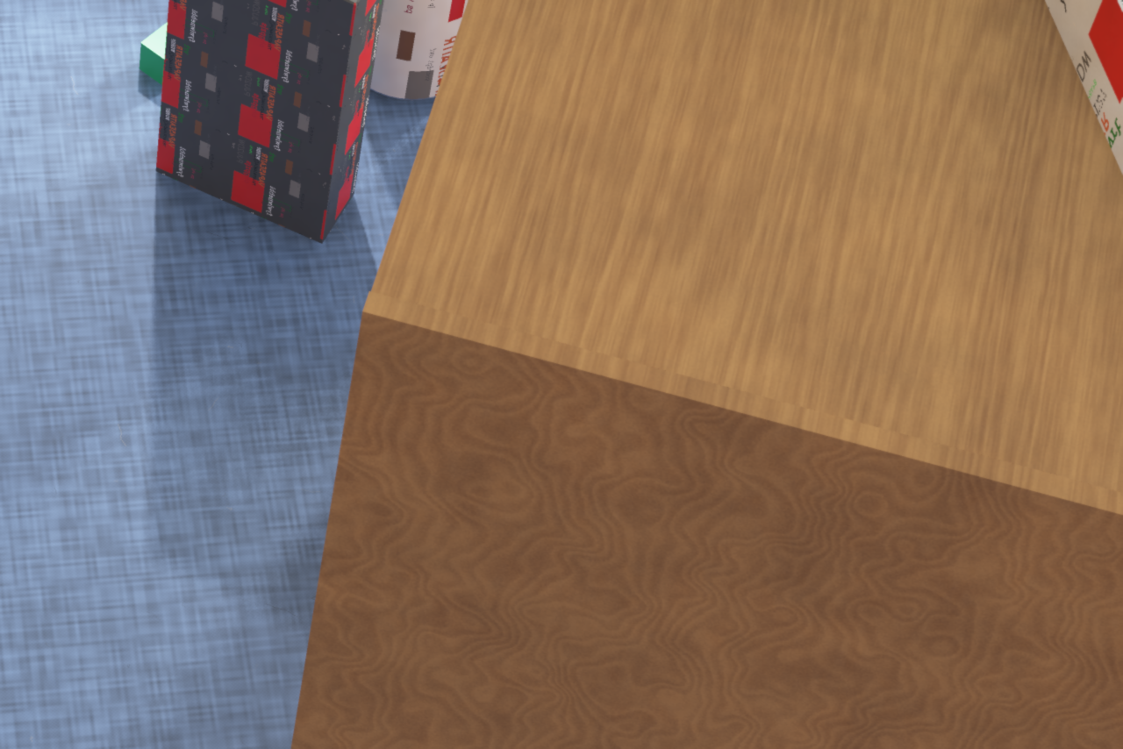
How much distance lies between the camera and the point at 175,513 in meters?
1.563

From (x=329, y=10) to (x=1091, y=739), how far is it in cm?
60.2

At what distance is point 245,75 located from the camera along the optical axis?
160.4 cm

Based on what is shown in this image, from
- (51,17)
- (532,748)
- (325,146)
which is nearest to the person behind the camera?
(532,748)

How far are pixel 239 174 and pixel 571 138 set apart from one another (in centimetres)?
60.9

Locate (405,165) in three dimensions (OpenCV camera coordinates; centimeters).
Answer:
(-8.4, -11.2, 171.9)

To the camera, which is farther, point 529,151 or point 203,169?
point 203,169

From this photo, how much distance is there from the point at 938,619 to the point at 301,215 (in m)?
0.662

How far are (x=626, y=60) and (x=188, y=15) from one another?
1.744 ft

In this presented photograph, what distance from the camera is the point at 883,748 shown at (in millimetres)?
1150

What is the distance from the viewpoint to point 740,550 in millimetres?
1076

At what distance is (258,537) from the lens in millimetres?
1562

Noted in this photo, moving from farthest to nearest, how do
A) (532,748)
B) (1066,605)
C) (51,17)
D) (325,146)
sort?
(51,17) → (325,146) → (532,748) → (1066,605)

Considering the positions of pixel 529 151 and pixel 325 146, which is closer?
pixel 529 151

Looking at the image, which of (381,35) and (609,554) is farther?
(381,35)

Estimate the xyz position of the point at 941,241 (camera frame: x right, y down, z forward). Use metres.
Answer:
(0.128, -0.045, 1.076)

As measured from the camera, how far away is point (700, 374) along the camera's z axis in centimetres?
102.6

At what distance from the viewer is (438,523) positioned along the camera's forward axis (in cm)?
110.1

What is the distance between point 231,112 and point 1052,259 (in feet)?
2.135

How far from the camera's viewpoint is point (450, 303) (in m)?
1.029

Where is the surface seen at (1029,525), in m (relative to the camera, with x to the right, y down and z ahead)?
(0.151, 0.049, 1.032)

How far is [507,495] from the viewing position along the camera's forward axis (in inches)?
42.54

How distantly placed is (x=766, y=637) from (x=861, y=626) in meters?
0.036
